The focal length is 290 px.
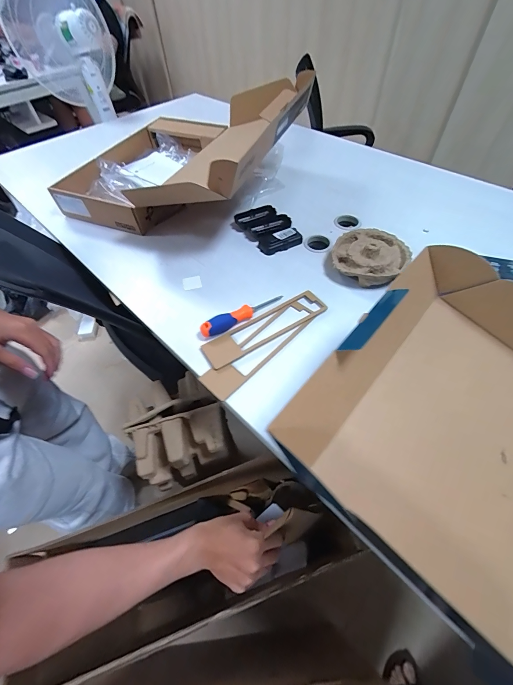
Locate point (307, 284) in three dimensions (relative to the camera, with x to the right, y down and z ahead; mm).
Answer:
(110, -124, 631)

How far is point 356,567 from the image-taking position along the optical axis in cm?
98.2

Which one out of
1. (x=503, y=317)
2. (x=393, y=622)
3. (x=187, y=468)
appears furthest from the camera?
(x=393, y=622)

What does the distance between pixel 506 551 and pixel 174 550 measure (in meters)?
0.377

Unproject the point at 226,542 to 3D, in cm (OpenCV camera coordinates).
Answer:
(-4.1, 27.7, 40.6)

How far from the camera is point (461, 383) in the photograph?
1.118 ft

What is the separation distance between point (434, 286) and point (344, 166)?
845 mm

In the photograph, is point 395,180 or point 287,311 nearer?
point 287,311

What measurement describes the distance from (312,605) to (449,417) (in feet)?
3.290

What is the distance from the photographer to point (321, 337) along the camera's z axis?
1.845ft

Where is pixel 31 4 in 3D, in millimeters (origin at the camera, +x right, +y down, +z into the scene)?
(-799, -1197, 1039)

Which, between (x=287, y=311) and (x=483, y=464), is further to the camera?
(x=287, y=311)

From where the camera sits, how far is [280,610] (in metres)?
0.967

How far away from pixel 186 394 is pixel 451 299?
0.544 meters

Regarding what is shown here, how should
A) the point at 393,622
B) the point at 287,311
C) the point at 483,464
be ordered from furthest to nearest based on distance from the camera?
the point at 393,622, the point at 287,311, the point at 483,464

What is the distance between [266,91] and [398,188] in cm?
49.1

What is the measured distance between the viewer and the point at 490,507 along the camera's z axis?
30.2 cm

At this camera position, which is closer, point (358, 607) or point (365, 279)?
point (365, 279)

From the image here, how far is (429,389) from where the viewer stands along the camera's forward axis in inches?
13.30

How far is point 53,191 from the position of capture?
73.7cm

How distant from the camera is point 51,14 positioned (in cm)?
103.9

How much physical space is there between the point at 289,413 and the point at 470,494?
0.215 metres

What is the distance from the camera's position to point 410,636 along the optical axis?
810 millimetres
